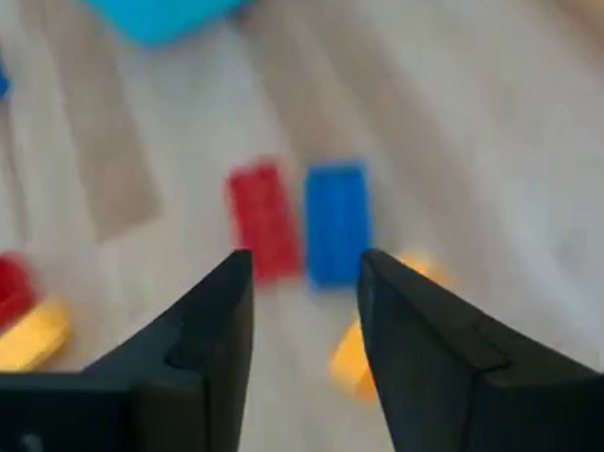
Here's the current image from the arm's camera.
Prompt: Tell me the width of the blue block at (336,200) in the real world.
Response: roughly 1.3 inches

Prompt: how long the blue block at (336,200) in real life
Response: roughly 2.6 inches

